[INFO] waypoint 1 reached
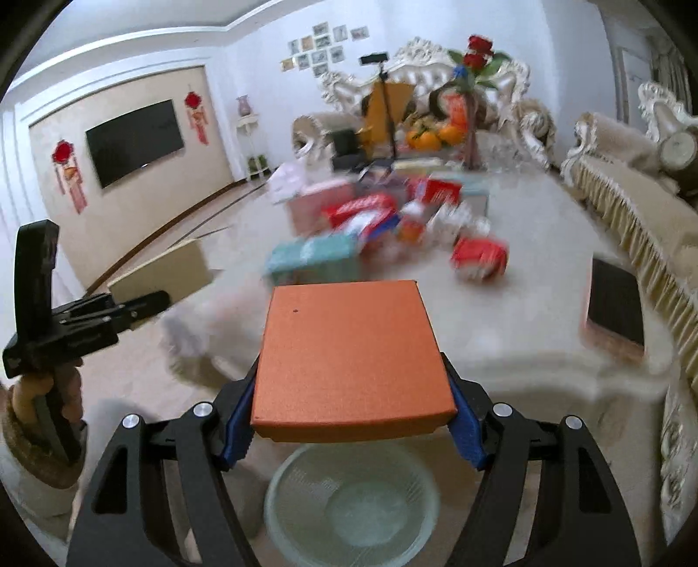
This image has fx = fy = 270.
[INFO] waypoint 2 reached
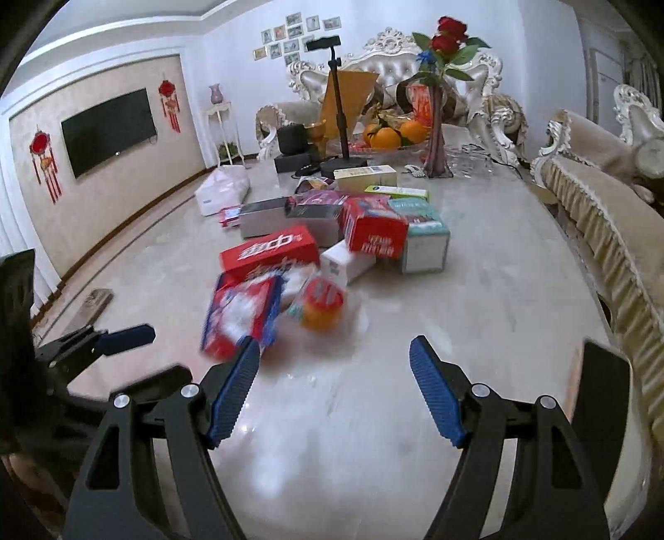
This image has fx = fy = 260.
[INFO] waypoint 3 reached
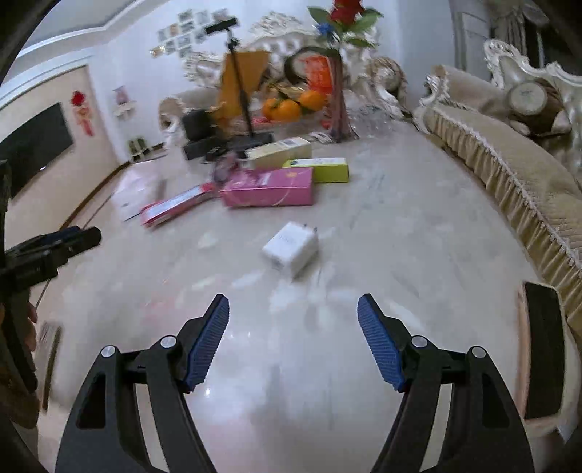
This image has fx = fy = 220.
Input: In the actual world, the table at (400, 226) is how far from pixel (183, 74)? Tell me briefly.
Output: Around 126.8 in, point to point.
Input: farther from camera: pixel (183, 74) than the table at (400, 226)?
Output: yes
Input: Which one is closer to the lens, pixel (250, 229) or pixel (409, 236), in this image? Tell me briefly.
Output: Pixel (409, 236) is closest.
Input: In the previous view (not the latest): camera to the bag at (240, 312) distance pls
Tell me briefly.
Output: Approximately 6.8 in.
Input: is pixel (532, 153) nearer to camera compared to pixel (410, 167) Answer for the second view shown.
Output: no
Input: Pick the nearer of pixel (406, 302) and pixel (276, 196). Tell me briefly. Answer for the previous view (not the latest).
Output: Pixel (406, 302), I think.
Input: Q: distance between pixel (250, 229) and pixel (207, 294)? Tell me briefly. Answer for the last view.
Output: That's roughly 3.8 in.
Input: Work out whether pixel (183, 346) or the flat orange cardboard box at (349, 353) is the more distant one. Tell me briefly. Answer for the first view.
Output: The more distant is pixel (183, 346).
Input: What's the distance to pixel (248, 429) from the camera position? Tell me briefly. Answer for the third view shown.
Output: Maybe 4.3 in.
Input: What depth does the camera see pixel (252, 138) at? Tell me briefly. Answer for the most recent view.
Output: The depth is 18.8 in.
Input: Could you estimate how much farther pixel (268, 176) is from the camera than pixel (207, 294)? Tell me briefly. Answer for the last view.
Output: Just about 3.7 in.
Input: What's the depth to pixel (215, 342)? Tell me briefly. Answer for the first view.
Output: Approximately 9.8 in.
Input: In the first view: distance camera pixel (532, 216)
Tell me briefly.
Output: Approximately 13.4 in.
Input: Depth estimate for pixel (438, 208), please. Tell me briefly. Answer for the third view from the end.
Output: Roughly 12.4 in.
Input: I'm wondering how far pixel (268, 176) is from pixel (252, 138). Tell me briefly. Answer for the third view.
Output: Straight line: 9.6 in.
